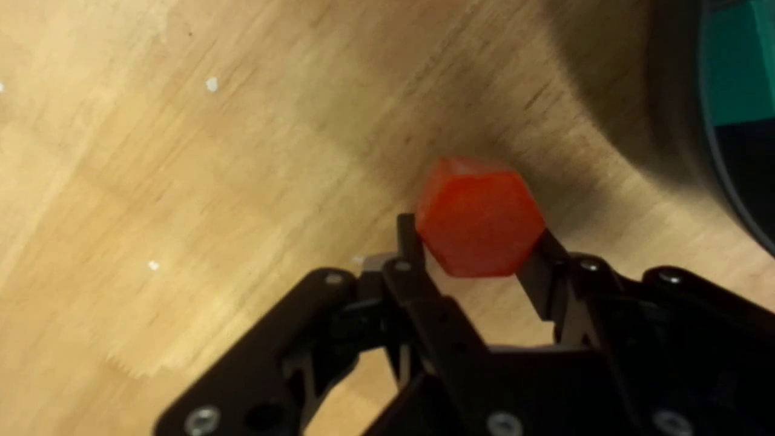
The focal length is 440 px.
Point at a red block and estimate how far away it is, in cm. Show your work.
Position in the image: (482, 218)
Edges: (468, 277), (493, 165)
Size in the image = sqrt((493 - 468)^2 + (277 - 165)^2) = 115 px
Real size ≈ 3.9 cm
Distance = focal length * real size / size in the image = 440 * 3.9 / 115 = 14.9 cm
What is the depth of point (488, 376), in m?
0.08
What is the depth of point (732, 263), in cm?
18.0
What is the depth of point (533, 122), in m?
0.16
